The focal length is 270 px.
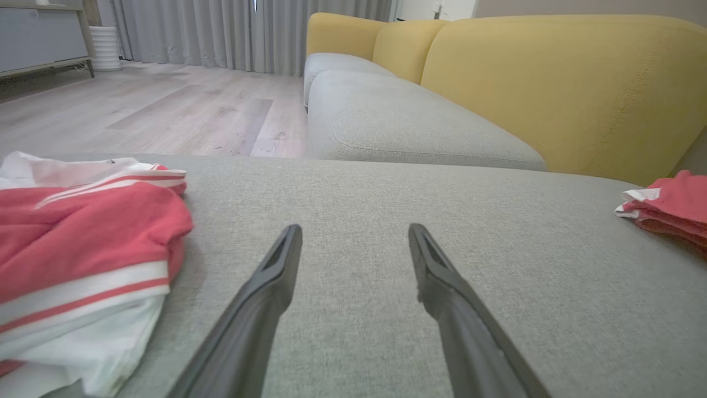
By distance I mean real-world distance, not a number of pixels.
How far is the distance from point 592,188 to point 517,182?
147 mm

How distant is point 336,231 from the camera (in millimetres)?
218

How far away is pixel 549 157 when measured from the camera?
700 millimetres

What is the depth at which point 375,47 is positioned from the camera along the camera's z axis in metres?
2.400

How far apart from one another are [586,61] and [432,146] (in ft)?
1.452

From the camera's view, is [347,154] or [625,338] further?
[347,154]

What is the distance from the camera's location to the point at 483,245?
0.225 meters

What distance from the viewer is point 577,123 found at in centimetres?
63.1

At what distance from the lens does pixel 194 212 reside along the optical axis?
0.219 meters

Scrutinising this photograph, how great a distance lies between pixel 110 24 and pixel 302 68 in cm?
202.8

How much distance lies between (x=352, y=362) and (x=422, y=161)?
1.643 feet

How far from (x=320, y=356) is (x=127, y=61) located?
3.946 m

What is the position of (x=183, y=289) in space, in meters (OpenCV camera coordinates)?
(-0.101, 0.047, 0.157)

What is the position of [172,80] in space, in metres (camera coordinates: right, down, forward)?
(-1.581, -1.139, 2.296)

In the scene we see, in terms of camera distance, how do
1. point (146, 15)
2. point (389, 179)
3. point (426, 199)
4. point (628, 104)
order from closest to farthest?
point (426, 199), point (389, 179), point (628, 104), point (146, 15)

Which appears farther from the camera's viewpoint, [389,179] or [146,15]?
[146,15]

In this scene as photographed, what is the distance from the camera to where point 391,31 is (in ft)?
6.722

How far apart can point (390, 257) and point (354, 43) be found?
2732 mm

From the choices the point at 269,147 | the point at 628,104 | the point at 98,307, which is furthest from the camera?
the point at 269,147

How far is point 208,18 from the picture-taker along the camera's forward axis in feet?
9.402

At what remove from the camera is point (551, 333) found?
164 mm

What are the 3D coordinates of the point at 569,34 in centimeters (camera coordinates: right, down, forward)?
(56.0, -46.0, 67.2)

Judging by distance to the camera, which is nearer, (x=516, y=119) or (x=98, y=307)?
(x=98, y=307)
